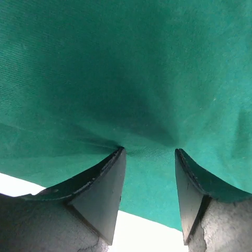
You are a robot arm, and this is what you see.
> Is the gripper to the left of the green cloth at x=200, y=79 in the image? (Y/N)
Y.
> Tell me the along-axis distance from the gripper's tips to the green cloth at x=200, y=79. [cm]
Approximately 1.3 cm.
